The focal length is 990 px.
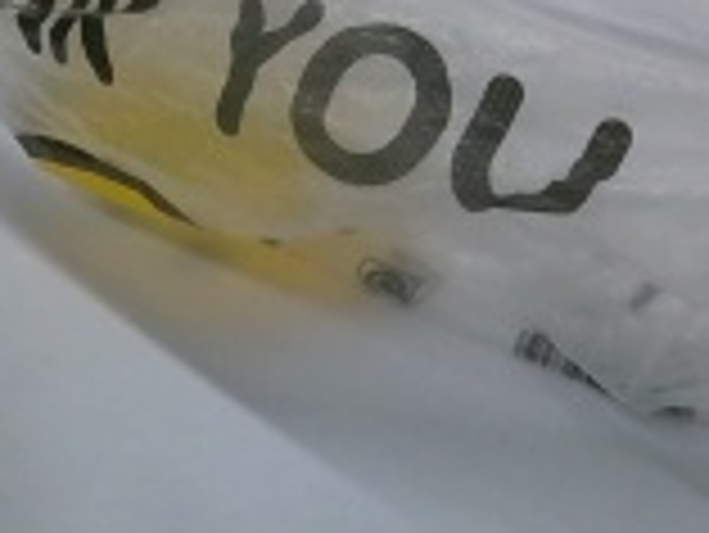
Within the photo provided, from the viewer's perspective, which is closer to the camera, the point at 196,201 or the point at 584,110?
the point at 584,110

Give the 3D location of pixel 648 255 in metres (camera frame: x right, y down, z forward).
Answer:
(0.049, -0.002, 0.168)

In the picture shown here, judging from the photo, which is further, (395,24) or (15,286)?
(15,286)

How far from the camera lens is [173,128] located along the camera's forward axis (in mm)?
196

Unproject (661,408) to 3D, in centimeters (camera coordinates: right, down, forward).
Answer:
(5.7, 2.7, 18.5)

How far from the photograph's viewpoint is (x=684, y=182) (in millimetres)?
157

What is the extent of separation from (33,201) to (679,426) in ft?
0.53

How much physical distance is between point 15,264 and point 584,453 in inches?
5.33

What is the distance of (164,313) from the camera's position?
212mm

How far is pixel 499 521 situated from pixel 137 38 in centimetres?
11.3

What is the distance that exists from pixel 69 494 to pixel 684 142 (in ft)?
0.39

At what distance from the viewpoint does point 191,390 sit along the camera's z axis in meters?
0.19

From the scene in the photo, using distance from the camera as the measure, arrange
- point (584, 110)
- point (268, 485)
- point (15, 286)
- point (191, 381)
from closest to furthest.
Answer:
point (584, 110)
point (268, 485)
point (191, 381)
point (15, 286)

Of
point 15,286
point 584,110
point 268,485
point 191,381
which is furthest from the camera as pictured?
point 15,286

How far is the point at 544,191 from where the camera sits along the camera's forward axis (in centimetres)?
16.1

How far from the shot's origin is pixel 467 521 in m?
0.17

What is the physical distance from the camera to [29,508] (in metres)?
0.17

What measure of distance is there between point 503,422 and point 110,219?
0.366ft

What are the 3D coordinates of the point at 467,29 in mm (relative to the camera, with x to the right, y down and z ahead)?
(17, -37, 160)

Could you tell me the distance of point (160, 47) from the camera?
19.0 centimetres

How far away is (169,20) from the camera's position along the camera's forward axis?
18.7 centimetres

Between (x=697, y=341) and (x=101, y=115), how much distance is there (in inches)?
4.99

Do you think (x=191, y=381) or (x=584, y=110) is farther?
(x=191, y=381)
